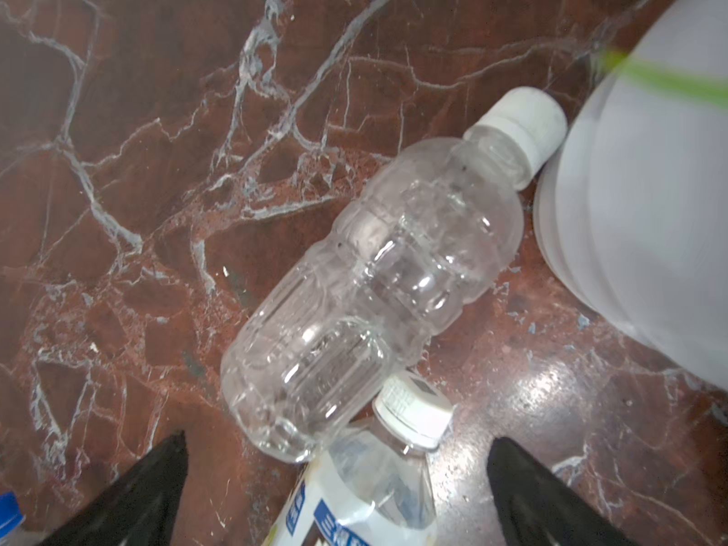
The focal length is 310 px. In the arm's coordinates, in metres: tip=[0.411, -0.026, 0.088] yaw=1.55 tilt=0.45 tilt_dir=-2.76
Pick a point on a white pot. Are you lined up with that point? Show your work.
White pot: at (664, 212)
Spot straight below the gripper: (339, 417)
Gap right in the image ≈ 0.084 m
Gap up in the image ≈ 0.066 m
Image right, in the arm's axes = (cos(yaw), sin(yaw)) = (cos(1.55), sin(1.55)) = (0.021, 1.000)
Image up, in the arm's axes = (-sin(yaw), cos(yaw)) = (-1.000, 0.021)
Move = gap right × image right + gap up × image up = 0.084 × (0.021, 1.000) + 0.066 × (-1.000, 0.021) = (-0.064, 0.085) m
Goal = tip + move = (0.411, -0.026) + (-0.064, 0.085) = (0.347, 0.059) m
Distance to move = √((-0.064)² + 0.085²) = 0.106 m
Lined up (within 0.02 m)? 0.106 ≥ 0.02, so no
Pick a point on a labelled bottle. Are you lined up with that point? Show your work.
Labelled bottle: at (361, 496)
Spot straight below the gripper: (339, 417)
Gap right in the image ≈ 0.008 m
Gap up in the image ≈ -0.034 m
Image right, in the arm's axes = (cos(yaw), sin(yaw)) = (cos(1.55), sin(1.55)) = (0.021, 1.000)
Image up, in the arm's axes = (-sin(yaw), cos(yaw)) = (-1.000, 0.021)
Move = gap right × image right + gap up × image up = 0.008 × (0.021, 1.000) + (-0.034) × (-1.000, 0.021) = (0.034, 0.007) m
Goal = tip + move = (0.411, -0.026) + (0.034, 0.007) = (0.445, -0.019) m
Distance to move = √(0.034² + 0.007²) = 0.035 m
Lined up (within 0.02 m)? 0.035 ≥ 0.02, so no
